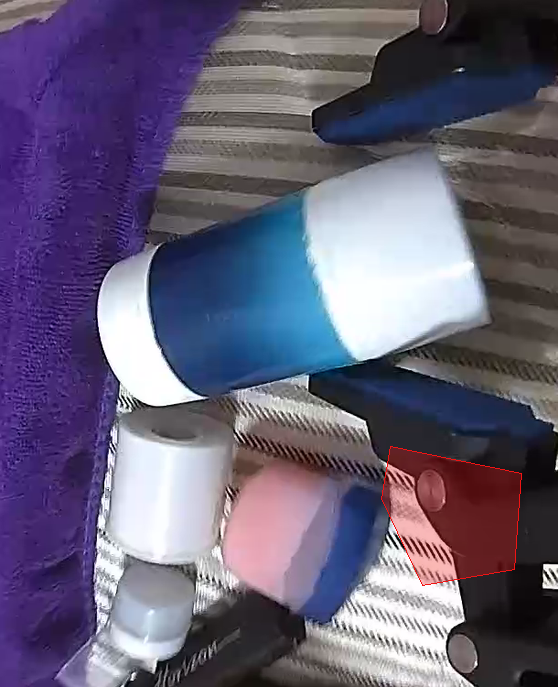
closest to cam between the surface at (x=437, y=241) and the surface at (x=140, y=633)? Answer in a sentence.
Comparing the surface at (x=437, y=241) with the surface at (x=140, y=633), the nearer to the camera is the surface at (x=437, y=241).
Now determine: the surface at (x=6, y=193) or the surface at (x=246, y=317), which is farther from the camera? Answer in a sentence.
Comparing the surface at (x=6, y=193) with the surface at (x=246, y=317), the object at greater depth is the surface at (x=6, y=193).
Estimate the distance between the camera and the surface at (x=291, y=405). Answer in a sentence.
The depth of the surface at (x=291, y=405) is 0.136 m.
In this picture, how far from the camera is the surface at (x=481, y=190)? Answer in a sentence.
From the viewpoint of this photo, the surface at (x=481, y=190) is 0.113 m away.
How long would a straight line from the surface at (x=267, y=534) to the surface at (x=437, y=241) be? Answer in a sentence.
Measured in 3D, the distance from the surface at (x=267, y=534) to the surface at (x=437, y=241) is 0.075 m.
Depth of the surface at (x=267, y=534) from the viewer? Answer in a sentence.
Relative to the camera, the surface at (x=267, y=534) sits at a depth of 0.125 m.
